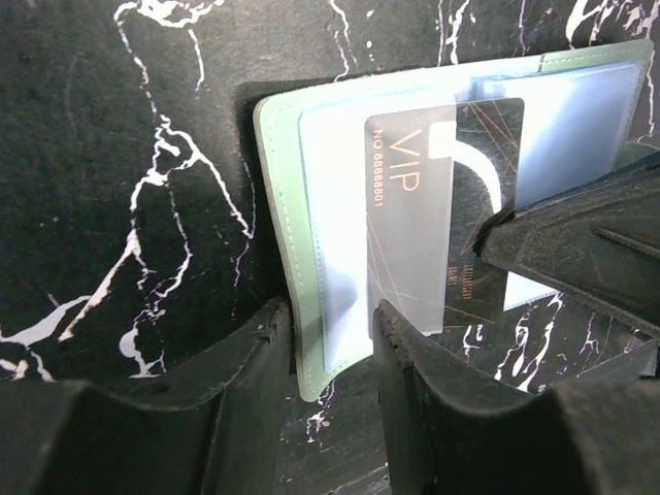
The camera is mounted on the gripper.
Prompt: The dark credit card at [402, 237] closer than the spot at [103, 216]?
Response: No.

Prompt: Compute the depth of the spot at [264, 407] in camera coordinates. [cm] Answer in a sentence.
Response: Seen from the camera, the spot at [264, 407] lies at a depth of 9.8 cm.

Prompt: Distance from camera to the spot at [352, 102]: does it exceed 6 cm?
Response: Yes.

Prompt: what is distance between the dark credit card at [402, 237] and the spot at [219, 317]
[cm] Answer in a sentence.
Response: Measured in 3D, the distance from the dark credit card at [402, 237] to the spot at [219, 317] is 6.5 cm.

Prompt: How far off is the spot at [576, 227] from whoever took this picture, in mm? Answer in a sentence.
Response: The camera sees the spot at [576, 227] at a depth of 144 mm.

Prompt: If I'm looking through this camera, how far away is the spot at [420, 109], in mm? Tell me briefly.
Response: The spot at [420, 109] is at a depth of 133 mm.

